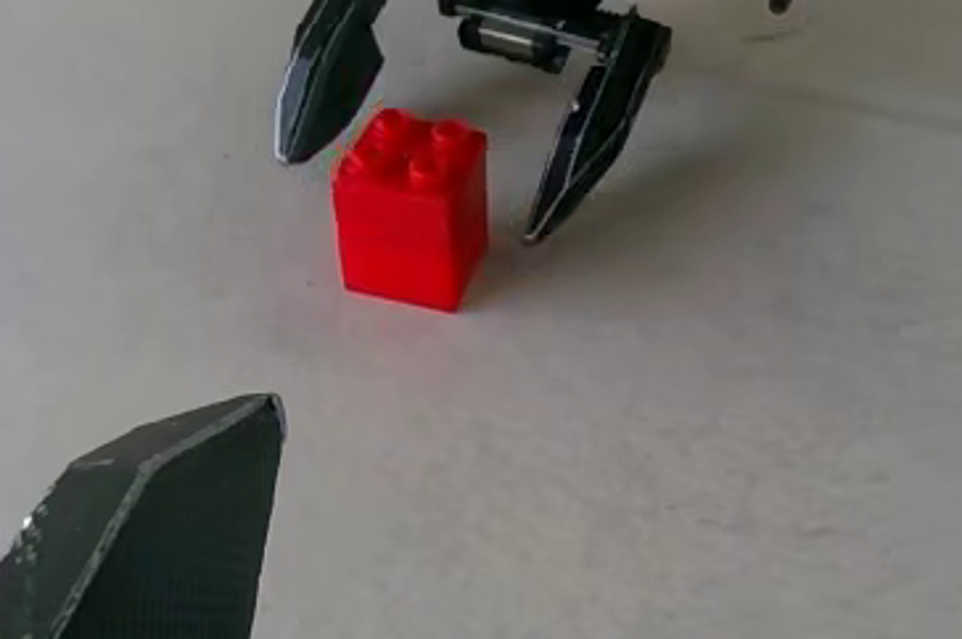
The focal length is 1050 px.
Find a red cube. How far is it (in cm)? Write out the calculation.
Pixel: (410, 204)
Edge pixels: (409, 114), (409, 304)
Apparent size = 304 − 114 = 190 px
Actual size ≈ 5.1 cm
Depth = focal length × actual size / apparent size = 1050 × 5.1 / 190 = 28.2 cm
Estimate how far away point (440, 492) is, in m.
0.245
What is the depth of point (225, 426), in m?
0.089
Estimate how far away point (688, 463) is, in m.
0.253
